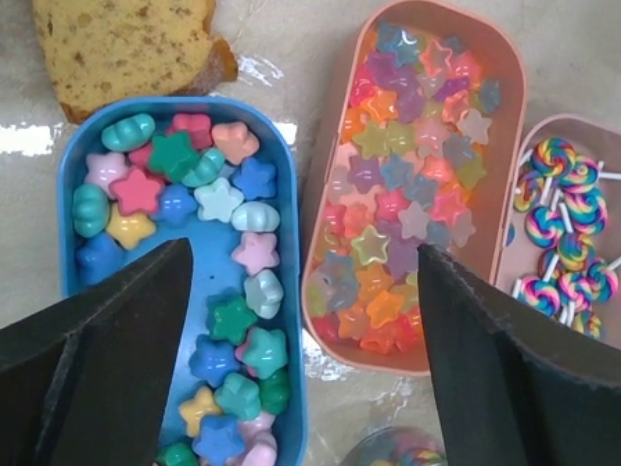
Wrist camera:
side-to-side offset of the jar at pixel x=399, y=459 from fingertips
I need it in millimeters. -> right: 44mm
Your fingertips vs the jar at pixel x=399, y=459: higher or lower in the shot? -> higher
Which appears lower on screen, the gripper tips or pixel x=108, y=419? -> pixel x=108, y=419
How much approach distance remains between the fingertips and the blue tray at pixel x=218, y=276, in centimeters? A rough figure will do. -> 6cm
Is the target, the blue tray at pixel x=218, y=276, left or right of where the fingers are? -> left
